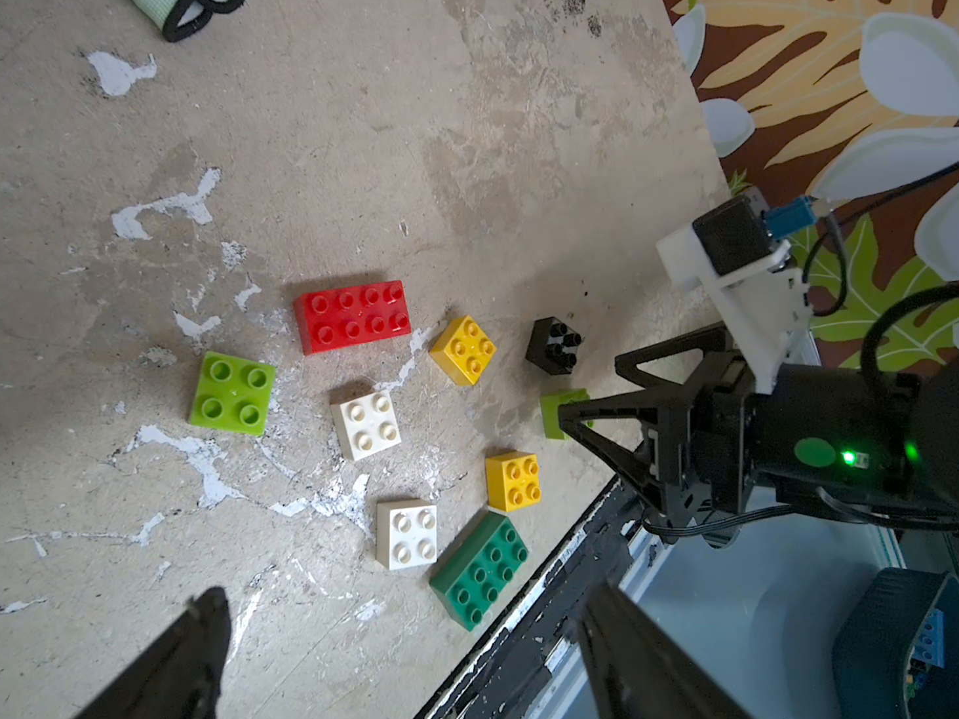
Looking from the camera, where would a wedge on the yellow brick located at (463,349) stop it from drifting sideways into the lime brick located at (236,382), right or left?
Left

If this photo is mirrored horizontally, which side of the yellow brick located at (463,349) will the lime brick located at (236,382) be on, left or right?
Right

